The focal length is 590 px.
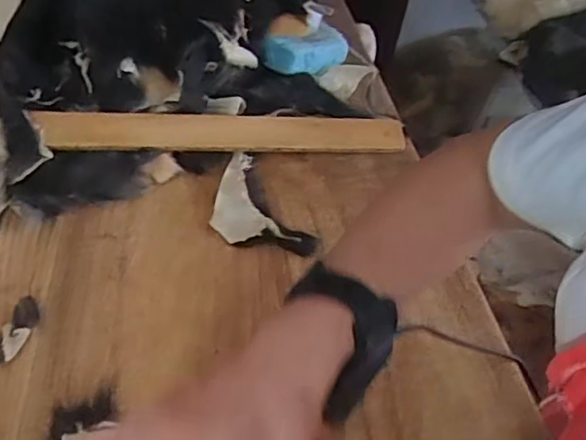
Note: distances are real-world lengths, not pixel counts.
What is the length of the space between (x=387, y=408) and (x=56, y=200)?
406 millimetres

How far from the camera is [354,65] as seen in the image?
90.1cm

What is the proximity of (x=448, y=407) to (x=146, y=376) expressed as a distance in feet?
0.838

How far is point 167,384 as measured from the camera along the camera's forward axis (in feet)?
1.597

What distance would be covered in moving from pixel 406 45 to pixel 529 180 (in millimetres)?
2553

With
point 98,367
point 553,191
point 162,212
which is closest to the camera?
point 553,191

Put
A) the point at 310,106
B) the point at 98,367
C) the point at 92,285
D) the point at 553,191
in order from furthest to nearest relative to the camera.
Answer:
the point at 310,106, the point at 92,285, the point at 98,367, the point at 553,191

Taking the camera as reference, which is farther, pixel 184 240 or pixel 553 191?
pixel 184 240

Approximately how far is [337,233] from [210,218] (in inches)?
5.60

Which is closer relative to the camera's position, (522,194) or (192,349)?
(522,194)

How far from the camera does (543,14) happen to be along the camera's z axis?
1668 mm

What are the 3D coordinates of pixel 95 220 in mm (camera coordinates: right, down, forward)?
(-213, 0, 633)

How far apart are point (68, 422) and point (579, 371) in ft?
1.155

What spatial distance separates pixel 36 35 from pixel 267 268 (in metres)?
0.402

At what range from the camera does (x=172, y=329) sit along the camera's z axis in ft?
1.764

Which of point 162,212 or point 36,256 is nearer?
point 36,256

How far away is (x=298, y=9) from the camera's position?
0.854 metres

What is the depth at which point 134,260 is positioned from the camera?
597 millimetres

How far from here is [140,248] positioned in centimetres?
60.6

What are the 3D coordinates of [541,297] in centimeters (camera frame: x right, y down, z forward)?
(70.8, 22.0, 169.9)

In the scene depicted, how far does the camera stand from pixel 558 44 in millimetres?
1486

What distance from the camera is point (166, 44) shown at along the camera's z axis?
719 mm

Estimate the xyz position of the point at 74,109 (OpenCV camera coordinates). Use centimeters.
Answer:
(-25.1, -12.7, 67.4)
